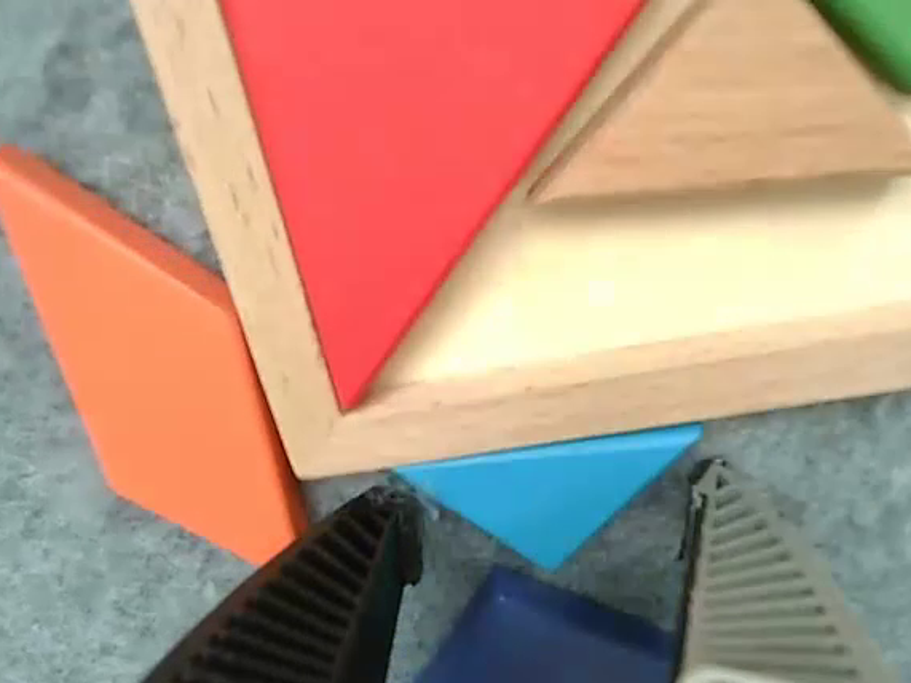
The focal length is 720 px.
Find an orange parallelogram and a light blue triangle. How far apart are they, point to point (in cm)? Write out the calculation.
Orange parallelogram: at (134, 343), depth ≈ 9.7 cm
Light blue triangle: at (549, 487), depth ≈ 11.0 cm
Offset across the image ≈ 6.1 cm
Depth offset = 11.0 - 9.7 = 1.3 cm
Straight-line distance = sqrt(offset across the image^2 + depth offset^2) = sqrt(6.1^2 + 1.3^2) = 6.2 cm
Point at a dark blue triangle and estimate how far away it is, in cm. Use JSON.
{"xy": [532, 653], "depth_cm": 12.5}
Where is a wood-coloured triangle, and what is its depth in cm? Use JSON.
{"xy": [741, 118], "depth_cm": 8.5}
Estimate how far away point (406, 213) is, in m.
0.088
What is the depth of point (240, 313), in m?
0.095
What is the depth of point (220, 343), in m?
0.097
